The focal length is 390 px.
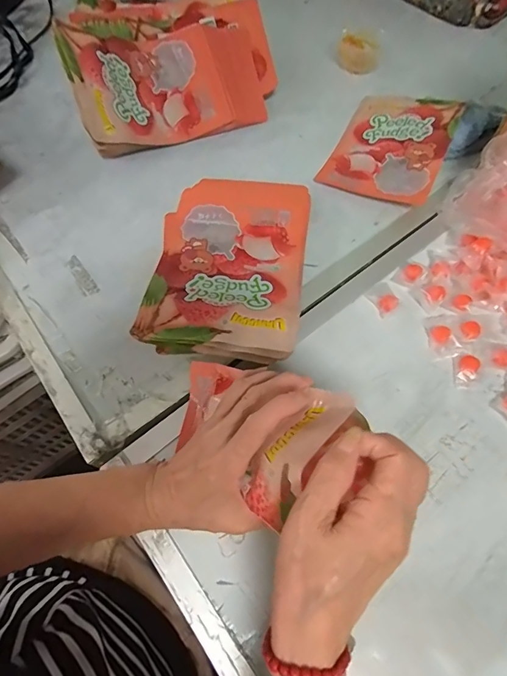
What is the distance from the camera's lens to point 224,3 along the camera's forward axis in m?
0.637

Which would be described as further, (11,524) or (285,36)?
(285,36)

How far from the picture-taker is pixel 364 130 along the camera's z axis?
0.611 m

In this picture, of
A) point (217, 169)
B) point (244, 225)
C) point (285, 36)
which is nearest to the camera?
point (244, 225)

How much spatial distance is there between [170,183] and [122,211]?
0.082m

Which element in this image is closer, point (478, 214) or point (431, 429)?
point (431, 429)

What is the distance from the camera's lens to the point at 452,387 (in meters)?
0.428

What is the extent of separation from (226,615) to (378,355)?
0.981 ft

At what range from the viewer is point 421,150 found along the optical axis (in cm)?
56.0

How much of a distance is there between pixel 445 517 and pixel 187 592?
25.3 cm

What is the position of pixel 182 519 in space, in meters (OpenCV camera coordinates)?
(-0.052, 0.133, 0.285)

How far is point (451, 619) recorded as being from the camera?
0.339 metres

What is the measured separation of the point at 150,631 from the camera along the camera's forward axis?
46.8 centimetres

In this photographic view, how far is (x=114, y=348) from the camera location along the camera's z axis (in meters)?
0.472

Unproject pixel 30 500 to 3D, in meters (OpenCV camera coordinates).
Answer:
(-0.164, 0.119, 0.287)

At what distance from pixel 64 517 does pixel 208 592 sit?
0.518ft

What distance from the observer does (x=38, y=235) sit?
556 millimetres

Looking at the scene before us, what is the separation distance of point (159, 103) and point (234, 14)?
20.4cm

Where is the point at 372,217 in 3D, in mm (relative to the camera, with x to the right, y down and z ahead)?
(165, -168, 541)

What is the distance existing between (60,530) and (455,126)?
0.681 metres

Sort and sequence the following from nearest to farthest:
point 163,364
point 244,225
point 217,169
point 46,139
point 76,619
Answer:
point 76,619, point 163,364, point 244,225, point 217,169, point 46,139

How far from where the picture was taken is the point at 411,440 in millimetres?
406

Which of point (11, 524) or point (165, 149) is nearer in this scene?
point (11, 524)
